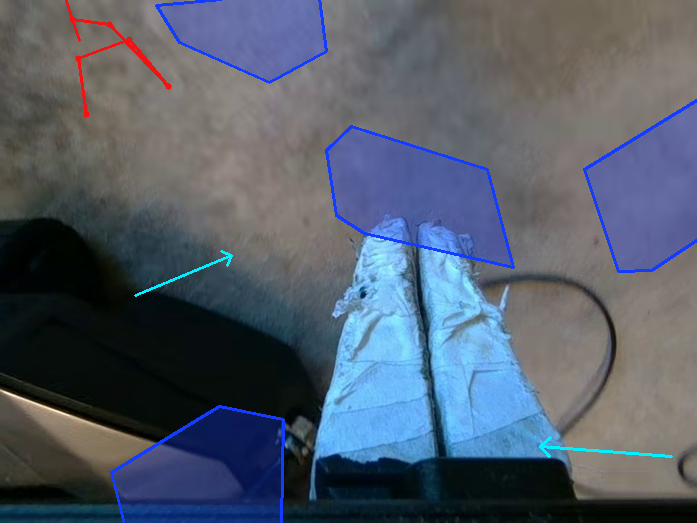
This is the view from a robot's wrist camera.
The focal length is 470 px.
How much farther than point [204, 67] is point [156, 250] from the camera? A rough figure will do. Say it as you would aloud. Nine centimetres
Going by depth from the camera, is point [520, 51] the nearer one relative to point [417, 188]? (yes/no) Yes
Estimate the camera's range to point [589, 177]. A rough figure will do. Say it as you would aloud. Forty-three centimetres
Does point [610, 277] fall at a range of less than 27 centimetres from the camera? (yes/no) No
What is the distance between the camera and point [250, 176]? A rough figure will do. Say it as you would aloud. Forty-five centimetres
